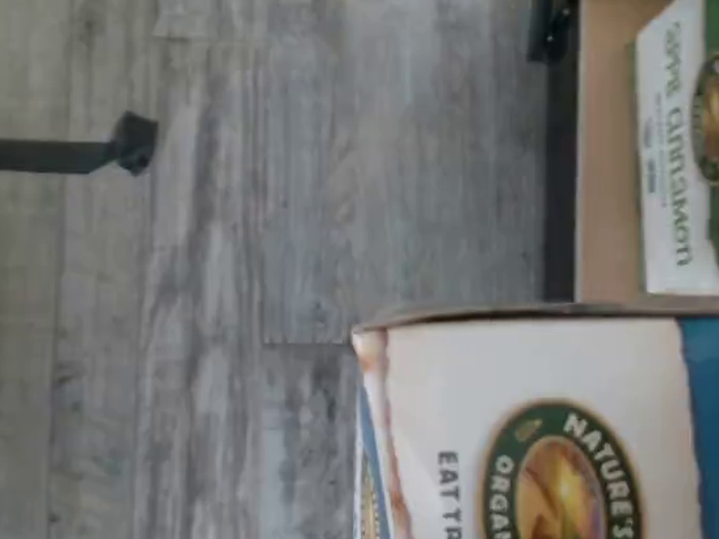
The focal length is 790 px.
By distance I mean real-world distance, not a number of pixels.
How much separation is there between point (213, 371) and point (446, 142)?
19.0 cm

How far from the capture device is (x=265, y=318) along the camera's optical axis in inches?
17.86

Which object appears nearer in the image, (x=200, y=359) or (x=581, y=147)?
(x=581, y=147)

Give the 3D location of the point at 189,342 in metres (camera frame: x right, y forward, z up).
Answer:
(-0.097, 0.452, -0.042)

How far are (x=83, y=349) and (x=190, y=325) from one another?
0.061 meters

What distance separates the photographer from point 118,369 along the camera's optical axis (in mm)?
451

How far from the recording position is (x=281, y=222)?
1.507 ft

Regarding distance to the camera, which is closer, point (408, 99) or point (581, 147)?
point (581, 147)

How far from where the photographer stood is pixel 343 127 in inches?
18.34

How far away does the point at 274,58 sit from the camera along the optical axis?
470 millimetres

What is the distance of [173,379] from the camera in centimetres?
45.0

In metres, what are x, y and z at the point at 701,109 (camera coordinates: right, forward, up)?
(0.134, 0.310, 0.063)

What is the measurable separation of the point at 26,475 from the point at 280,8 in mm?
303

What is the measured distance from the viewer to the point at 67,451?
44.7cm

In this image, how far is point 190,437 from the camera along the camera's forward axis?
447 mm

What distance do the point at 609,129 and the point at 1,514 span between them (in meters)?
0.383

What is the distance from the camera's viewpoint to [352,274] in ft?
1.499

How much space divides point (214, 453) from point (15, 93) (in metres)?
0.238

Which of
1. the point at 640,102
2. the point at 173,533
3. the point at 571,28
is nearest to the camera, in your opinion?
the point at 640,102

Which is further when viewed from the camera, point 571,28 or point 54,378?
point 54,378

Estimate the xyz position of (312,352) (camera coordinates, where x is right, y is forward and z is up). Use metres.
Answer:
(-0.027, 0.452, -0.047)

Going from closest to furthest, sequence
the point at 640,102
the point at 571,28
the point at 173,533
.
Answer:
the point at 640,102 → the point at 571,28 → the point at 173,533

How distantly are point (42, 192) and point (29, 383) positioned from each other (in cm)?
10.9
